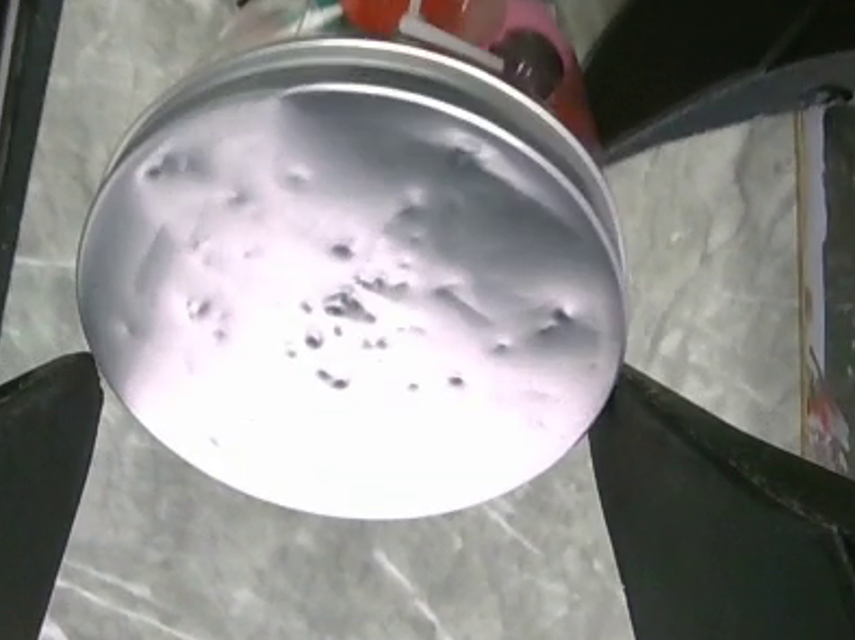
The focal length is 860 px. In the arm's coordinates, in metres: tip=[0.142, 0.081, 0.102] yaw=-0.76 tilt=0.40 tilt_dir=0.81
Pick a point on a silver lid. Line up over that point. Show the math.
Silver lid: at (352, 265)
Where the gripper would land: (335, 376)
Error right in the image ~ 0.004 m
Error up in the image ~ 0.030 m
Image right, in the arm's axes = (cos(yaw), sin(yaw)) = (cos(-0.76), sin(-0.76)) = (0.725, -0.689)
Image up, in the arm's axes = (-sin(yaw), cos(yaw)) = (0.689, 0.725)
Move = error right * image right + error up * image up = 0.004 * (0.725, -0.689) + 0.030 * (0.689, 0.725) = (0.024, 0.019) m
New position = tip + move = (0.142, 0.081) + (0.024, 0.019) = (0.166, 0.100) m
Length of the move = sqrt(0.024**2 + 0.019**2) = 0.031 m
Lined up before moving (within 0.02 m)? 0.031 >= 0.02, so no
